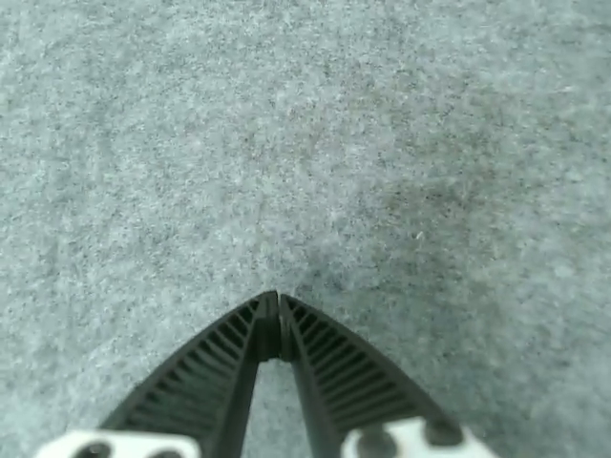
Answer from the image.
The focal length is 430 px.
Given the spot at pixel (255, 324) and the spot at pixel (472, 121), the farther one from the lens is the spot at pixel (472, 121).
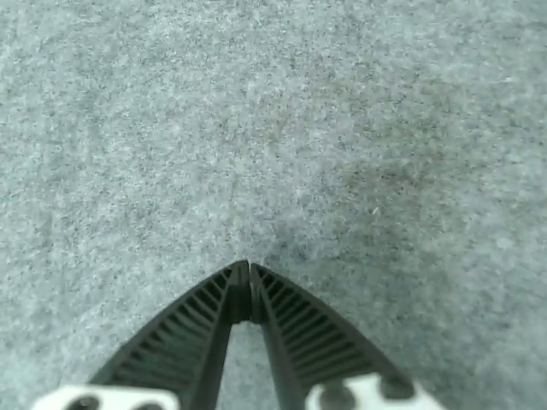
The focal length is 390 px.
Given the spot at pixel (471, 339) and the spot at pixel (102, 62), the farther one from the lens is the spot at pixel (102, 62).
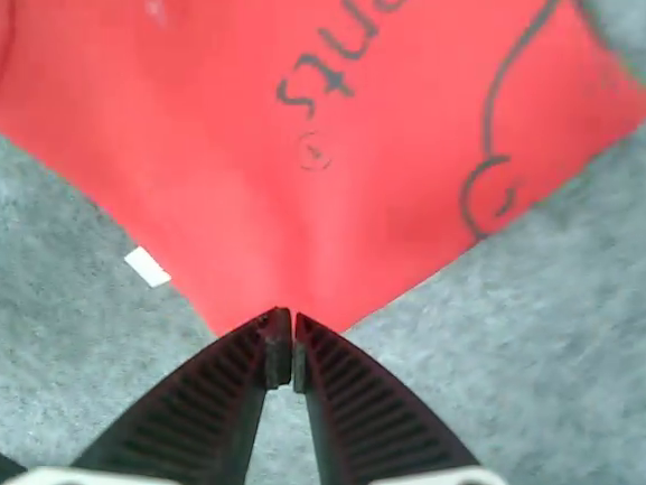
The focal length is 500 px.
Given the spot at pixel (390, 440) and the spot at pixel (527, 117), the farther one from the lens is the spot at pixel (527, 117).
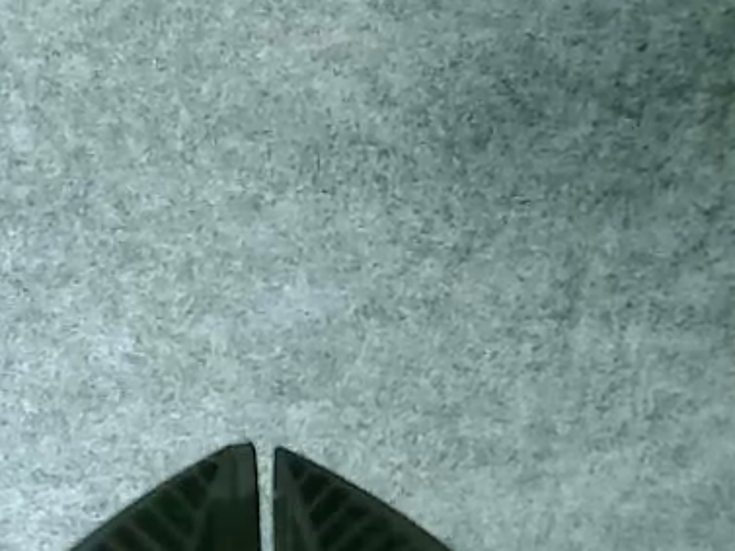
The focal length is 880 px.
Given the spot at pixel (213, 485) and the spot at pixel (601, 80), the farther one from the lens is the spot at pixel (601, 80).
